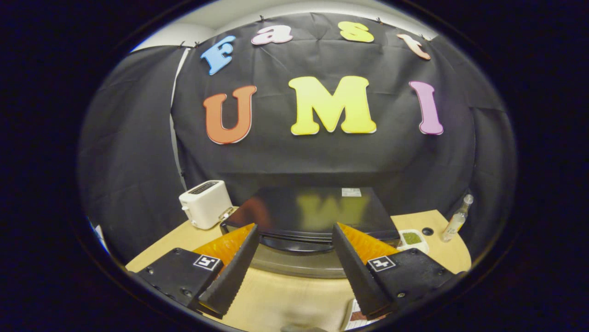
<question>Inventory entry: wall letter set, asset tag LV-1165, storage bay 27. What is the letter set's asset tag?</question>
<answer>LV-1165</answer>
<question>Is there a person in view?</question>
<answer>No, there is no person in view.</answer>
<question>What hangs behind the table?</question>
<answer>A black cloth backdrop</answer>
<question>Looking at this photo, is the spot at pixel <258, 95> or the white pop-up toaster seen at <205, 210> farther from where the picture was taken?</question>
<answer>the spot at pixel <258, 95></answer>
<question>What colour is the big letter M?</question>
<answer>Yellow</answer>
